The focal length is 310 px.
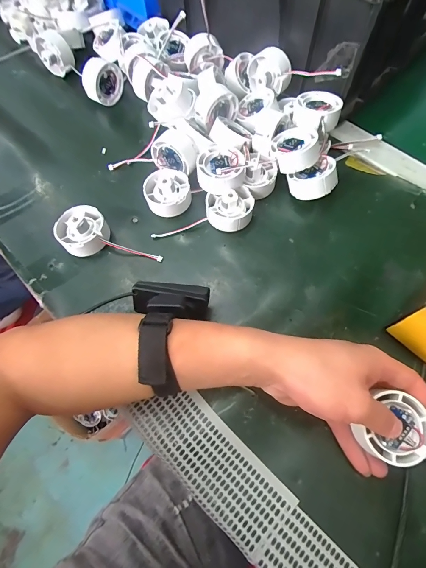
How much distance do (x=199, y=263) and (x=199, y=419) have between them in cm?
15.9

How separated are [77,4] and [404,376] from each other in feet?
2.358

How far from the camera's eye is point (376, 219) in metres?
0.365

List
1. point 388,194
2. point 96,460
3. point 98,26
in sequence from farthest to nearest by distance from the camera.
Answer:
1. point 96,460
2. point 98,26
3. point 388,194

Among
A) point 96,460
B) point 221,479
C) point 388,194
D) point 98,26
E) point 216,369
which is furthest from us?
point 96,460

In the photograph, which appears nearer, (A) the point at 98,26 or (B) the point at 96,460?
(A) the point at 98,26

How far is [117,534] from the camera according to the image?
1.301 feet

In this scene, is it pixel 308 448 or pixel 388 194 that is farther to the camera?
pixel 388 194

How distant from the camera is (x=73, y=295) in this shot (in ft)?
1.127

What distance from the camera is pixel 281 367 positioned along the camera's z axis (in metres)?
0.225

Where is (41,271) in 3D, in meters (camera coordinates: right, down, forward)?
(-0.194, -0.015, 0.351)

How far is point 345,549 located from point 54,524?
3.228ft

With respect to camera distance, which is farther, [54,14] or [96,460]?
[96,460]

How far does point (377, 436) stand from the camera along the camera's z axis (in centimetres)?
24.2

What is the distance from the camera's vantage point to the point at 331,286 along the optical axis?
326mm

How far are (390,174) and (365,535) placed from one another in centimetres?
37.4

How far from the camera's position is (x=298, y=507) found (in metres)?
0.251

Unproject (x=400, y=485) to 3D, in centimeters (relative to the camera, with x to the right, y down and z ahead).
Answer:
(15.4, 16.5, 25.5)

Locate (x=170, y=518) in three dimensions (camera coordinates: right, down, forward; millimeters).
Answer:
(-54, 297, 395)

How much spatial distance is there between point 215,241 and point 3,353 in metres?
0.229

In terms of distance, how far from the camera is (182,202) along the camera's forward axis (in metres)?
0.369

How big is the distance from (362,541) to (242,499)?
0.095 m

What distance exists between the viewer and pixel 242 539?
9.63 inches
